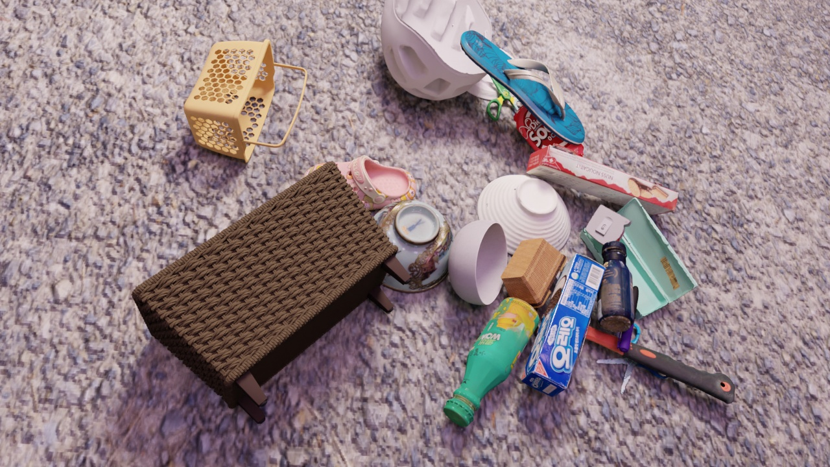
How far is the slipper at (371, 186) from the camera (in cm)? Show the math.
Edge pixels: (347, 182), (416, 182)
True size parallel to the image plane ~ 11.6 cm
Size in the image = 416 - 347 = 69 px
Focal length ~ 600 px
Distance = focal length * true size / size in the image = 600 * 11.6 / 69 = 100.9 cm
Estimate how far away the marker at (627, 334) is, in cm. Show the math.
Edge pixels: (636, 286), (622, 352)
True size parallel to the image plane ~ 10.9 cm
Size in the image = sqrt((636 - 622)**2 + (352 - 286)**2) = 67 px
Distance = focal length * true size / size in the image = 600 * 10.9 / 67 = 97.6 cm
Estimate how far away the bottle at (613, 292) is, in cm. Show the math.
Edge pixels: (615, 241), (615, 333)
True size parallel to the image plane ~ 15.1 cm
Size in the image = 333 - 241 = 92 px
Distance = focal length * true size / size in the image = 600 * 15.1 / 92 = 98.5 cm
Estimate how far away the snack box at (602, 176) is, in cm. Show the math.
Edge pixels: (529, 155), (675, 208)
True size parallel to the image plane ~ 28.1 cm
Size in the image = sqrt((675 - 529)**2 + (208 - 155)**2) = 155 px
Distance = focal length * true size / size in the image = 600 * 28.1 / 155 = 108.8 cm
